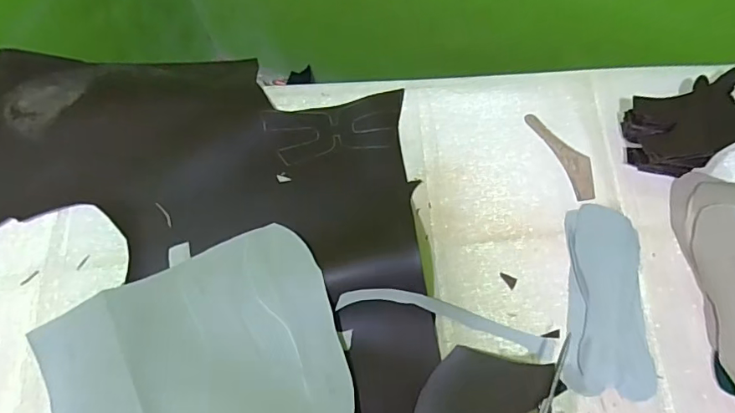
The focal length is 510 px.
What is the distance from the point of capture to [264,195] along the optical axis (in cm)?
72.1

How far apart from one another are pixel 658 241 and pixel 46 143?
2.843ft

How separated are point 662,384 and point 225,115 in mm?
687

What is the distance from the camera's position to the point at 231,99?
30.49 inches

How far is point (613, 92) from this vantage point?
30.25 inches

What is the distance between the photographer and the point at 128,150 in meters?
0.742

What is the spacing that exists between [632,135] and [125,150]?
2.378 ft

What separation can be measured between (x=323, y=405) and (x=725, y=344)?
19.57 inches

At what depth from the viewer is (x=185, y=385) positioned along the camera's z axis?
0.601m

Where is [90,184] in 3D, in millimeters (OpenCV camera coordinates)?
(-393, -31, 726)

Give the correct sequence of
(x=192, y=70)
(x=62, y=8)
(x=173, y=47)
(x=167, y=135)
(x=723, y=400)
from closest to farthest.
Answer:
(x=723, y=400) → (x=167, y=135) → (x=192, y=70) → (x=62, y=8) → (x=173, y=47)

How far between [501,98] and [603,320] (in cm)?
34.6

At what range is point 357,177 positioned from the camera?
73.4 cm

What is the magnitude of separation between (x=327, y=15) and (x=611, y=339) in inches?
39.09

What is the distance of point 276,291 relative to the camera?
660 millimetres

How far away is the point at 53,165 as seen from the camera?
28.63 inches

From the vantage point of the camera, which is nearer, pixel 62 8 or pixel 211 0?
pixel 62 8

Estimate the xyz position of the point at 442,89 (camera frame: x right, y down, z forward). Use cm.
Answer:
(11.5, -18.0, 78.2)

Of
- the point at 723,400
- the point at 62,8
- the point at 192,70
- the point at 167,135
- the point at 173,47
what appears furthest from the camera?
the point at 173,47

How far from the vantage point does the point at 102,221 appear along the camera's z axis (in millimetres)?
706

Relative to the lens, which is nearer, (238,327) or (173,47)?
(238,327)

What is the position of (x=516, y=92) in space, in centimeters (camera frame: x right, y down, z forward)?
(22.6, -17.3, 77.4)

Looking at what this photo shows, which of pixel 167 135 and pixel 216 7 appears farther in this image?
pixel 216 7
